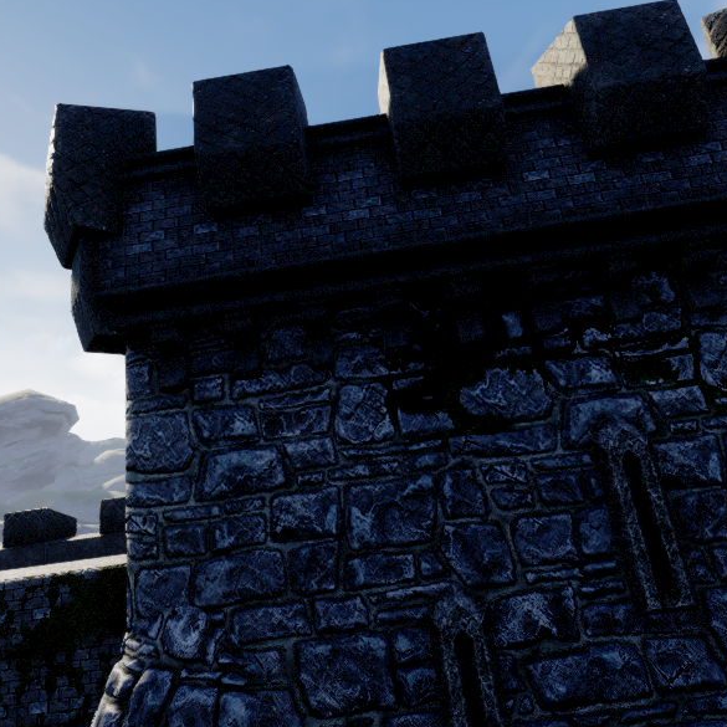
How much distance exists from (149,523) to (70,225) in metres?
4.00

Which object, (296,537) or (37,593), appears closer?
(296,537)

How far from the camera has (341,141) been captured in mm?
5351

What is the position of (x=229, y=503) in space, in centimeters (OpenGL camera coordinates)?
(-171, -178, -511)

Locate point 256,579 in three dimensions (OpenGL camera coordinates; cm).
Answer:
(-130, -262, -493)

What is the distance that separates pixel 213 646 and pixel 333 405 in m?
3.09

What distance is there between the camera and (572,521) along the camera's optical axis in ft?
15.8

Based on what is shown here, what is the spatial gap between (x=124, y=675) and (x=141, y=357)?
379 cm

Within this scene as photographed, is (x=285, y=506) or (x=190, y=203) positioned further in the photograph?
(x=190, y=203)

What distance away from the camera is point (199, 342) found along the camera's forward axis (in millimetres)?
5542

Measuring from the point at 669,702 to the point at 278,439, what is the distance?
523cm

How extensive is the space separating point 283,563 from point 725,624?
5.04m

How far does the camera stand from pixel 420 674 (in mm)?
4636

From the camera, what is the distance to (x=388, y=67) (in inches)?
198

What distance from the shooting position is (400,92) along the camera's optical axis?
494cm

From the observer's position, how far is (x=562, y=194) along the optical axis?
511 centimetres

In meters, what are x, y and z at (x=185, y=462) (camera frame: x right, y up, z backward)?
(-2.33, -1.29, -5.24)

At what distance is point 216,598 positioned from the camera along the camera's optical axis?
4.91 m

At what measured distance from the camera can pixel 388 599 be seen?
4798mm

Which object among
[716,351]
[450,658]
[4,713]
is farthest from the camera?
[4,713]

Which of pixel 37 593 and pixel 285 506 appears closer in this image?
pixel 285 506

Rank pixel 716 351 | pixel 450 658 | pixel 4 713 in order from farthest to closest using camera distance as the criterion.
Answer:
pixel 4 713 → pixel 716 351 → pixel 450 658

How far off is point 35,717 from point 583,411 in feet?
34.2
